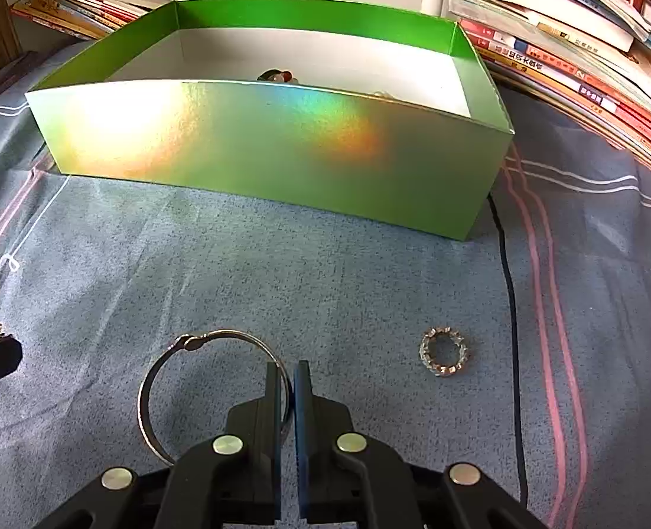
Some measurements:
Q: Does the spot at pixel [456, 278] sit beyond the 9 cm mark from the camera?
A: yes
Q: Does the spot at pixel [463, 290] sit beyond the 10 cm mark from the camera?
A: yes
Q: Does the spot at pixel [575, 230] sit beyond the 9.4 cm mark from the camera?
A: yes
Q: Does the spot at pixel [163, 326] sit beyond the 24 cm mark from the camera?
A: no
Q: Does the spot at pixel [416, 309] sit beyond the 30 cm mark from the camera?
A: no
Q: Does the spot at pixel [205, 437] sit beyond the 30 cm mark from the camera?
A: no
